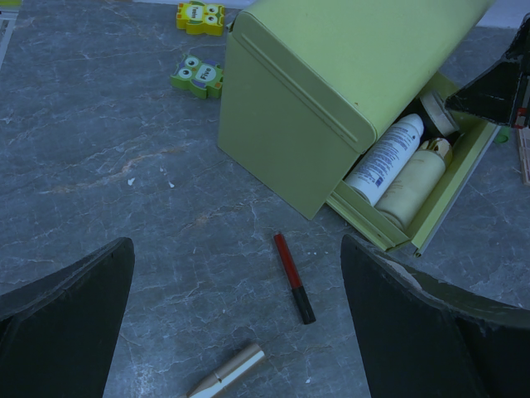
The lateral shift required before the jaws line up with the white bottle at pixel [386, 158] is 16.7 centimetres right.
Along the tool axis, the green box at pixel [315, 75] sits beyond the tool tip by 16.3 centimetres.
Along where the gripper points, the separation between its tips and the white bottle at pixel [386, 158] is 21.0 centimetres.
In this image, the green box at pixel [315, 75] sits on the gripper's right.
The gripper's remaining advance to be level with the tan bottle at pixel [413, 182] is 18.9 centimetres.
